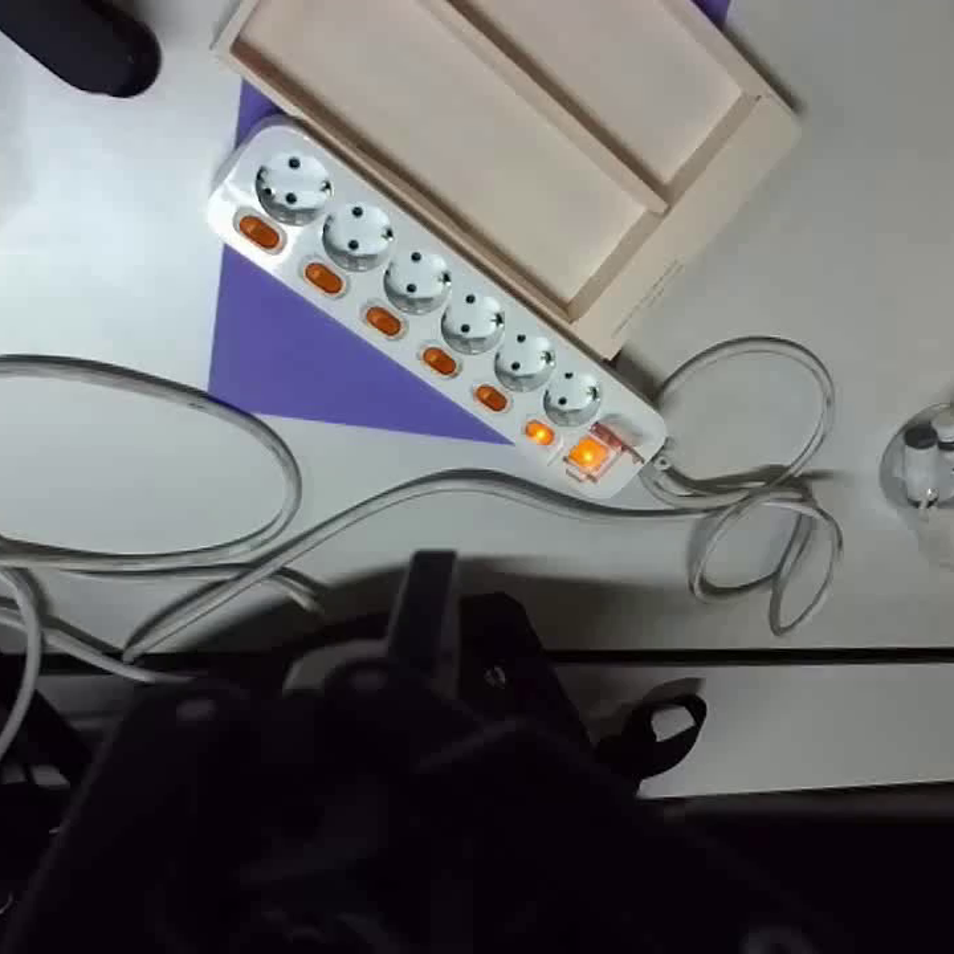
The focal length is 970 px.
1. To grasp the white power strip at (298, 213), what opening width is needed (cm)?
Around 7.4 centimetres
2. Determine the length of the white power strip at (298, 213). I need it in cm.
Around 31.4 centimetres
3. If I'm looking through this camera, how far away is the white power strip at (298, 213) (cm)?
Around 53.4 centimetres
